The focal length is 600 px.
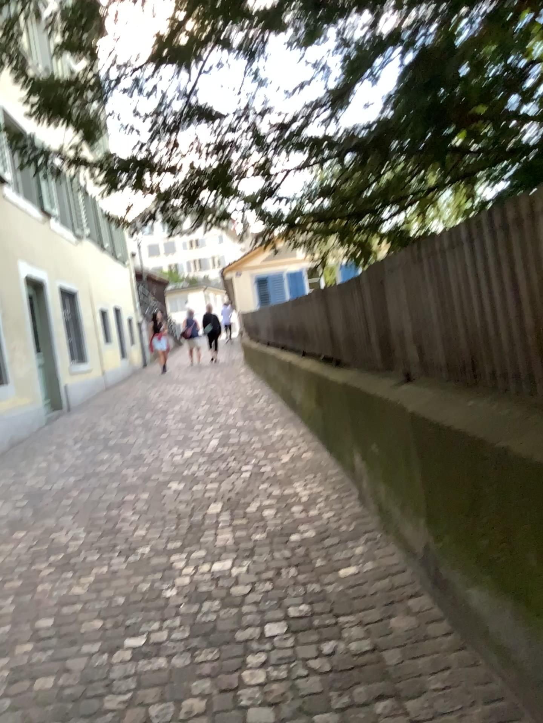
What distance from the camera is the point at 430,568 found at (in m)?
2.52

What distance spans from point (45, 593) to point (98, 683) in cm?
101

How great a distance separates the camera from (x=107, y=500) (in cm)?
423

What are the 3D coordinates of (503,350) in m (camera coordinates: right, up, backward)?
(0.76, 0.01, -1.95)

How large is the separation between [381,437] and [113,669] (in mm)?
1594

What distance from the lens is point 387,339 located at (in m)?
3.14

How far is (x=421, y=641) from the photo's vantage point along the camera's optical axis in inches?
91.0

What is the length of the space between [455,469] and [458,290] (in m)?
0.64

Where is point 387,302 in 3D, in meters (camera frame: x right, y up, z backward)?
(0.60, 0.26, -3.08)

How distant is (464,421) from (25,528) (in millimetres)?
3075

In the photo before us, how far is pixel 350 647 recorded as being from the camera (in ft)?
7.77

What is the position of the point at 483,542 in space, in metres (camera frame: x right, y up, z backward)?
(0.67, -0.59, -1.89)

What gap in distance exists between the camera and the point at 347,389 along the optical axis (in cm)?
374

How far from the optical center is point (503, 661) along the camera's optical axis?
6.18ft

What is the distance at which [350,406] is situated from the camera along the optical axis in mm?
3707

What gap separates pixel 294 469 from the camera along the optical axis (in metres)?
4.50
